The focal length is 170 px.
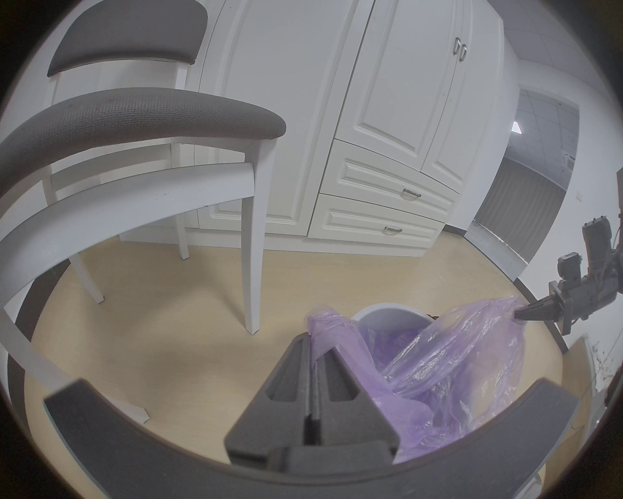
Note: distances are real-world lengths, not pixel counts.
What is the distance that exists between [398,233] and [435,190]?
0.274 m

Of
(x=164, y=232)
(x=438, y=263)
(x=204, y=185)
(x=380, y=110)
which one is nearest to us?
(x=204, y=185)

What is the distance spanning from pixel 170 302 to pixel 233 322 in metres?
0.196

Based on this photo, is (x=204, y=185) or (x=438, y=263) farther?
(x=438, y=263)

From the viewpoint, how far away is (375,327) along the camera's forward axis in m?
0.266

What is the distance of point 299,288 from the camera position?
1.793ft

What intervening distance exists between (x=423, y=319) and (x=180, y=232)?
0.667 metres

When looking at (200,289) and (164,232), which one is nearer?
(200,289)

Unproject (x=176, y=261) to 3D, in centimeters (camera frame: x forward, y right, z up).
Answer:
(49.2, -47.2, -3.8)

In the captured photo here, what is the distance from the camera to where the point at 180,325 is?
1.100ft

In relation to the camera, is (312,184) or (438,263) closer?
(312,184)

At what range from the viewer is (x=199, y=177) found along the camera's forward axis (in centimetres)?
12.3

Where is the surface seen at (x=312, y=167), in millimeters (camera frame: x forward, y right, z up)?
(496, 5, 262)

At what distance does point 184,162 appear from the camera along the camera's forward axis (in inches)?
15.22

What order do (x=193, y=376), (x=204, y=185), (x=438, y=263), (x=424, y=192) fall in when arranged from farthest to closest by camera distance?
(x=438, y=263)
(x=424, y=192)
(x=193, y=376)
(x=204, y=185)

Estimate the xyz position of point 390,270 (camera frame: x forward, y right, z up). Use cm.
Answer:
(76.5, 38.3, -9.4)

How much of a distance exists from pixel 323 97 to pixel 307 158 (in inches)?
7.36

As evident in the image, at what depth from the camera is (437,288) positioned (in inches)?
28.60

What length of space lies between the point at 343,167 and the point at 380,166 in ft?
0.469

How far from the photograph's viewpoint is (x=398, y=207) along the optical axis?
66.4 centimetres

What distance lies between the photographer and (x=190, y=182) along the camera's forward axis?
0.118m

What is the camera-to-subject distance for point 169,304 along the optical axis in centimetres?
36.6

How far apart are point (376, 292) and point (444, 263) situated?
2.550 ft
